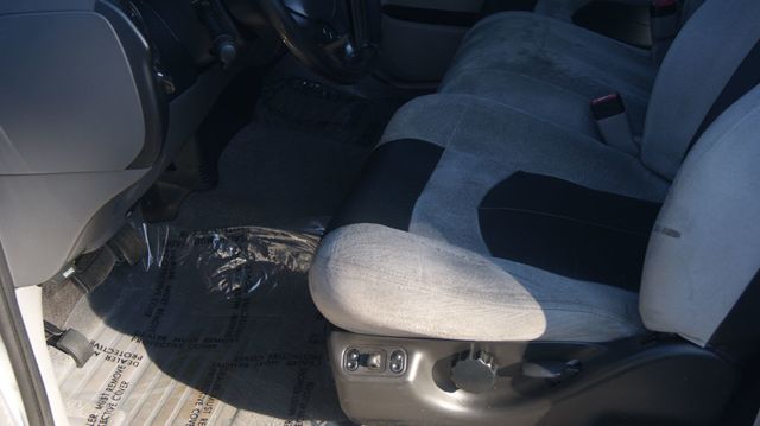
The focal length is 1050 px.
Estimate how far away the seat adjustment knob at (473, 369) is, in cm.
133.9
